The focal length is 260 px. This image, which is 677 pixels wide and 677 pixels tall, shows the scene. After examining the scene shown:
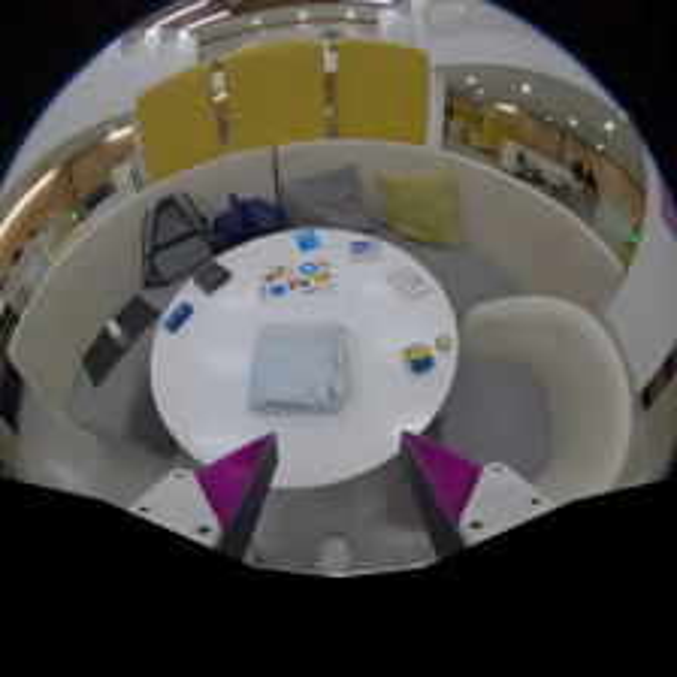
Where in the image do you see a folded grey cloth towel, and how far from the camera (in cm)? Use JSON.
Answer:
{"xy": [300, 370], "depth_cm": 51.4}

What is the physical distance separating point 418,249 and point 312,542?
1441mm

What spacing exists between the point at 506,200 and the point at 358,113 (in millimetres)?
937

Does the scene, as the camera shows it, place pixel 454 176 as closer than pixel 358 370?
No

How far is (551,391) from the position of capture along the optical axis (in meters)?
0.669

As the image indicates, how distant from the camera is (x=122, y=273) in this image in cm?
101.2

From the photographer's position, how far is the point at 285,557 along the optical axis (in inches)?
30.60

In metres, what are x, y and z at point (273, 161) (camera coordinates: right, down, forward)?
(-0.366, -0.983, 1.207)

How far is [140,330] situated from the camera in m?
0.952

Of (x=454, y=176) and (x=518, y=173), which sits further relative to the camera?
(x=518, y=173)

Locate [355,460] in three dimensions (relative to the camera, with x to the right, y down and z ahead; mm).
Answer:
(29, 221, 438)

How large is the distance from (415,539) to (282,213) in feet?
5.776

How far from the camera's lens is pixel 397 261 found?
776 mm

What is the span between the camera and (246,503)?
0.092 metres

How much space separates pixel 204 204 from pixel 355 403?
4.569 ft

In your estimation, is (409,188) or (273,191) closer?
(409,188)

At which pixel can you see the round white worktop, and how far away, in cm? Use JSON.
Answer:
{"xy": [213, 379], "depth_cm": 54.6}

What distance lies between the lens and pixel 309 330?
0.565 meters

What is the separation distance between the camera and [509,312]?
0.702 meters
